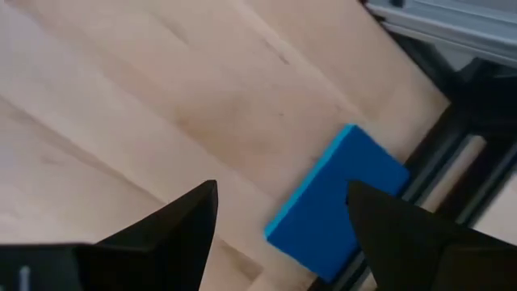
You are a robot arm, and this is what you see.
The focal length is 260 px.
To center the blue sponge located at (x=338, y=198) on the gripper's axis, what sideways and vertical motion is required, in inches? Right by 1.9in and down by 1.9in
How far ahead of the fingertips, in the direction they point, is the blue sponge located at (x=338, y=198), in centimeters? 7.6cm
